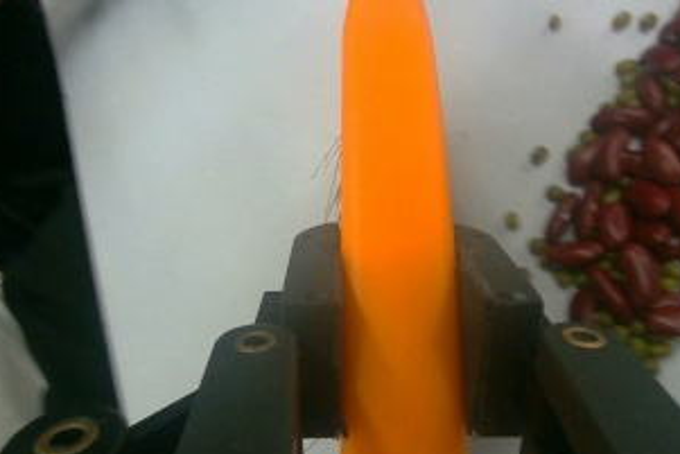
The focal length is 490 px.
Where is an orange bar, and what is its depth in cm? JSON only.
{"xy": [403, 389], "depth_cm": 8.6}
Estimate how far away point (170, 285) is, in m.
0.231
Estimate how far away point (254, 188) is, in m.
0.216
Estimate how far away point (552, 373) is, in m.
0.070
